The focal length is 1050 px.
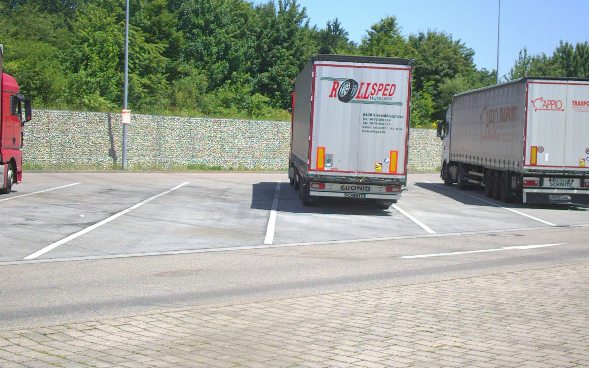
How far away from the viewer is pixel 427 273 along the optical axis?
13.8m

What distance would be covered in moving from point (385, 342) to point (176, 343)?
63.9 inches

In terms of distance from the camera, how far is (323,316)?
30.4 ft

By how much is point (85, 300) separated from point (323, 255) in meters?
6.43

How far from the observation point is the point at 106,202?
27.3m

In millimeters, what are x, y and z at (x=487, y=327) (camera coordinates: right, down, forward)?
(1648, 1239, 8875)

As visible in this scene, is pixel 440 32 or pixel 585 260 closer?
pixel 585 260

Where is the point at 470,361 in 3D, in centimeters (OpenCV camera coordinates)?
(128, 129, 753)

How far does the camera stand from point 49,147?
45.7 metres

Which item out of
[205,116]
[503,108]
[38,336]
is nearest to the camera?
[38,336]

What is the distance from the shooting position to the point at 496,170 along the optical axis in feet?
125

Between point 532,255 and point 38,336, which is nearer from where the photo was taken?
point 38,336

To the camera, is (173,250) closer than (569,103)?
Yes

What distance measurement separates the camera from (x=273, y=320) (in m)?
9.05

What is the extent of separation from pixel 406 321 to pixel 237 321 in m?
1.50

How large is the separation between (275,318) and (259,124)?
45804mm

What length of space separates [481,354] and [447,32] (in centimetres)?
6877

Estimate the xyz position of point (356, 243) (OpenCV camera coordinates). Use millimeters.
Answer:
(1186, 1164, 19548)

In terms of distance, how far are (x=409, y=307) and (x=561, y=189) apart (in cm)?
2332

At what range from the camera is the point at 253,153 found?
178 feet

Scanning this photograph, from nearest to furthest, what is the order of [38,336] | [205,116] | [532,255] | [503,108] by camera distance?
[38,336] < [532,255] < [503,108] < [205,116]

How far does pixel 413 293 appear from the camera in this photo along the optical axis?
10931 mm

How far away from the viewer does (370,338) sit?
8.28m
